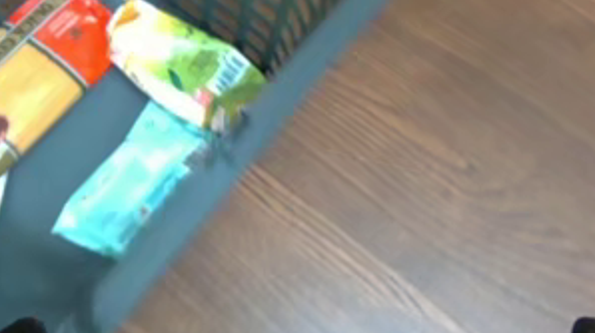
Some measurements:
Question: Estimate the camera's range to the spot at (434, 170).
A: 39.5 in B: 23.2 in
Answer: B

Question: Of the two, the spot at (406, 160) and the spot at (302, 76), which is closest to the camera?
A: the spot at (406, 160) B: the spot at (302, 76)
Answer: B

Question: distance from camera to the spot at (10, 186)?
A: 62.5 in B: 19.9 in C: 35.3 in
Answer: B

